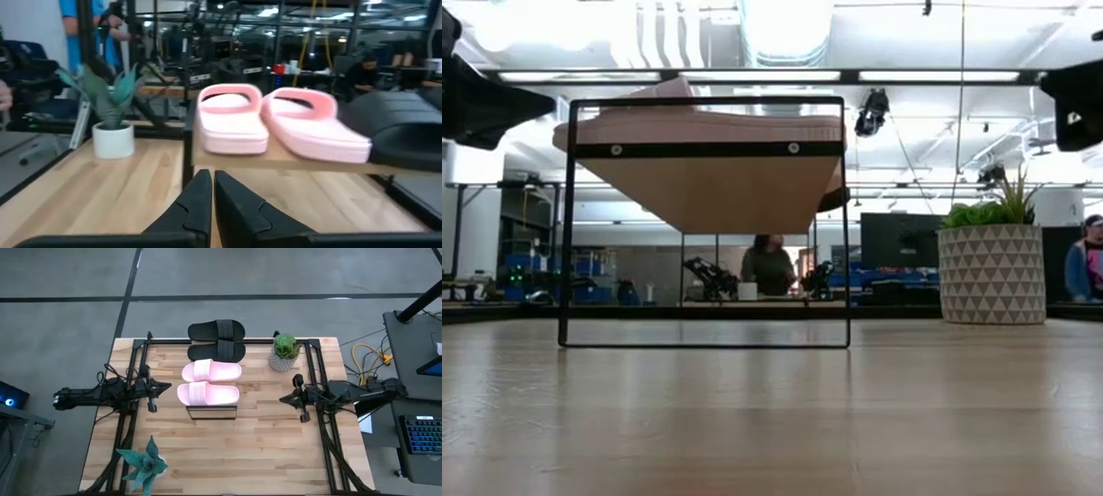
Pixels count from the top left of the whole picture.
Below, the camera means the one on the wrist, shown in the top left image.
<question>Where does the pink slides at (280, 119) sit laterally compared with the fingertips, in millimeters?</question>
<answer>Right by 109mm</answer>
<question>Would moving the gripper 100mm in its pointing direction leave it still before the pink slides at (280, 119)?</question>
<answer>Yep</answer>
